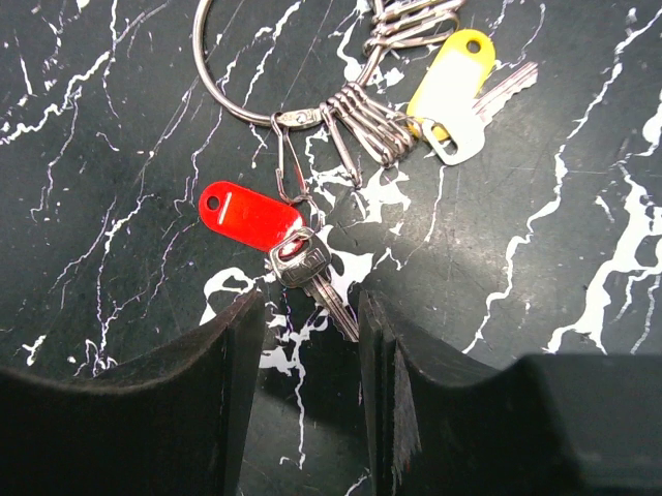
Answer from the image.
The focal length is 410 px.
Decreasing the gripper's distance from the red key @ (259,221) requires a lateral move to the left.
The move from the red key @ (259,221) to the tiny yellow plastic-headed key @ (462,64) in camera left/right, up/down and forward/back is 84 millimeters right, 63 millimeters up and 7 millimeters back.
